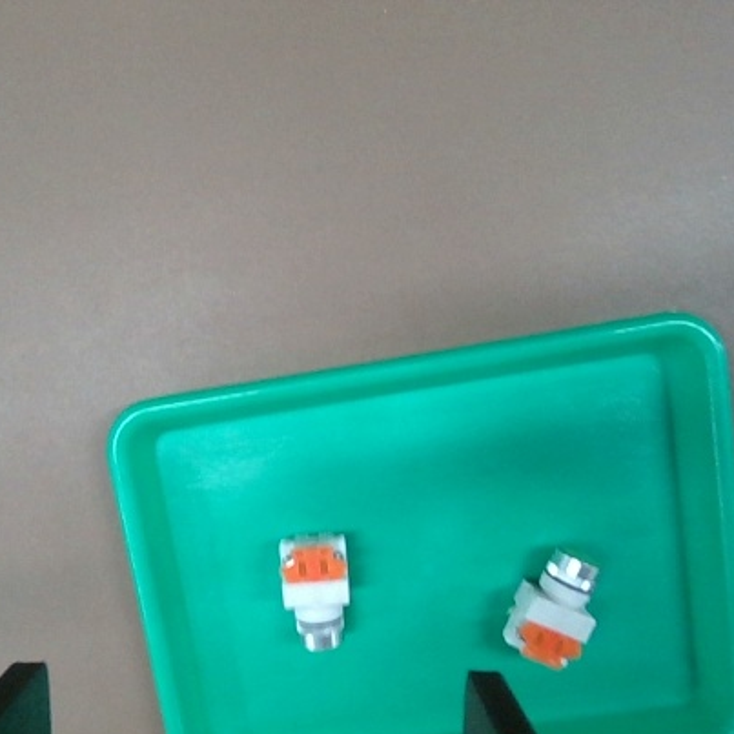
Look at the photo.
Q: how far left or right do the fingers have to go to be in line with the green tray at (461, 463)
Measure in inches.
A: 4.0 inches to the right.
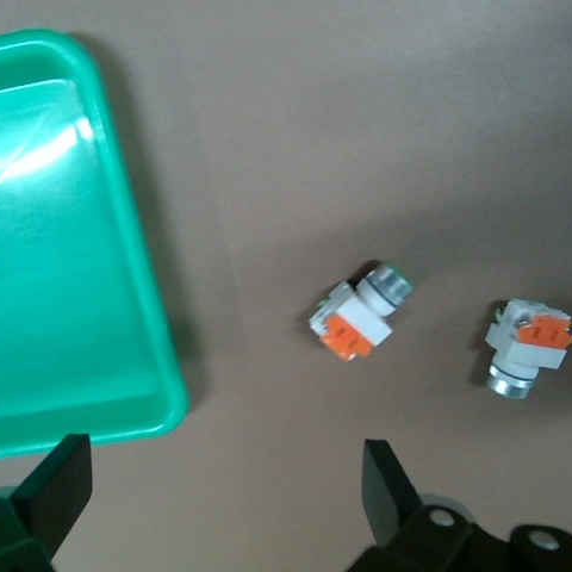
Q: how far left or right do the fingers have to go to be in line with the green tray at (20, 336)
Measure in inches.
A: 6.0 inches to the left.
